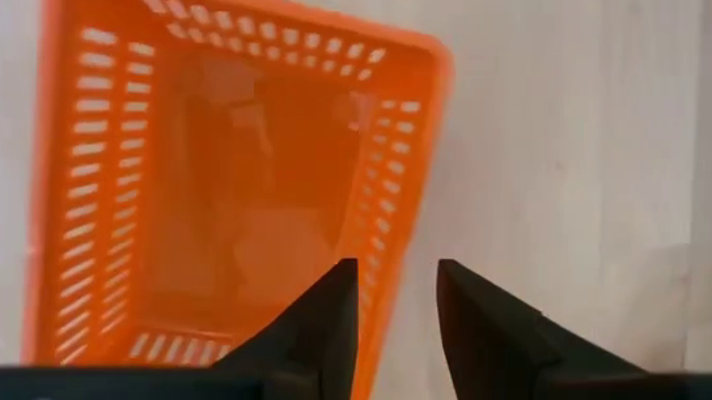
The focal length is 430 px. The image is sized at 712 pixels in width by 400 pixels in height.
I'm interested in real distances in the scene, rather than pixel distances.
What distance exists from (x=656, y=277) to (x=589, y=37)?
0.125 m

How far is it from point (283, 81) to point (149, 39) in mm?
50

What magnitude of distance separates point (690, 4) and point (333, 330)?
0.717 feet

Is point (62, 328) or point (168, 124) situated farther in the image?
point (168, 124)

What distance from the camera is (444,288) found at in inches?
3.54

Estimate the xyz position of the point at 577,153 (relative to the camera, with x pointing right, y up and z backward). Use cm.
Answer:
(10.2, 2.1, -19.4)

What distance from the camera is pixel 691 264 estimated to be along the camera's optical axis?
21.3 centimetres

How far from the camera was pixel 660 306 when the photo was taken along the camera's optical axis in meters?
0.217

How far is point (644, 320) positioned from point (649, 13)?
0.150 metres

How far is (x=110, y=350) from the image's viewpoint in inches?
6.77

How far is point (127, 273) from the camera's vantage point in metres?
0.176

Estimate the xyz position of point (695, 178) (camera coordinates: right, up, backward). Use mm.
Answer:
(165, 10, -203)

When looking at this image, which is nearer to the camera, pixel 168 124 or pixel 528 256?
pixel 168 124

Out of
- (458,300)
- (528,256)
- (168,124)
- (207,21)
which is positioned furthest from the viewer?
(528,256)

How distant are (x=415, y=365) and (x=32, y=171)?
0.191 meters

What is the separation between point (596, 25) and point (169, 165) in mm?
191

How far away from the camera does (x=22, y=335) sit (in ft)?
0.609

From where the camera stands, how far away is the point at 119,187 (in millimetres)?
161

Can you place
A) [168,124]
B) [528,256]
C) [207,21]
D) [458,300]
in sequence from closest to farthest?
[458,300], [207,21], [168,124], [528,256]

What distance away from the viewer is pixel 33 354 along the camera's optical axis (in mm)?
136

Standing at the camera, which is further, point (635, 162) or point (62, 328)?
point (635, 162)

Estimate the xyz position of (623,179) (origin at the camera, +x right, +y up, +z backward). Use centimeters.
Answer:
(12.7, 1.0, -19.9)

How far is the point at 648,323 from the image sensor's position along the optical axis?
0.716 ft
